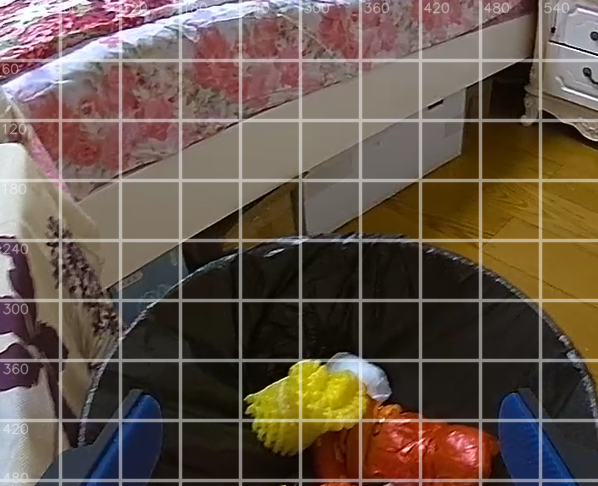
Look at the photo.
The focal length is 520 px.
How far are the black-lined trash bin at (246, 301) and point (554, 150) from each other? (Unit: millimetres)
1544 mm.
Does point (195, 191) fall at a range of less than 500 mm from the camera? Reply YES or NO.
NO.
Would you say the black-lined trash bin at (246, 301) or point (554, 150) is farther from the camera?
Point (554, 150).
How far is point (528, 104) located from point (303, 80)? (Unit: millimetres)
1097 mm.
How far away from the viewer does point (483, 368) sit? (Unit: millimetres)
305 mm.
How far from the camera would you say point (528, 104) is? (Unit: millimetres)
1676 mm.
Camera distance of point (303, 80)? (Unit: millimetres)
944 mm.
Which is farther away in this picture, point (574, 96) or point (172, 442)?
Point (574, 96).
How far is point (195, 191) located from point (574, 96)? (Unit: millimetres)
1315 mm.
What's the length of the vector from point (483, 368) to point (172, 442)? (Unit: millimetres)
193 mm.
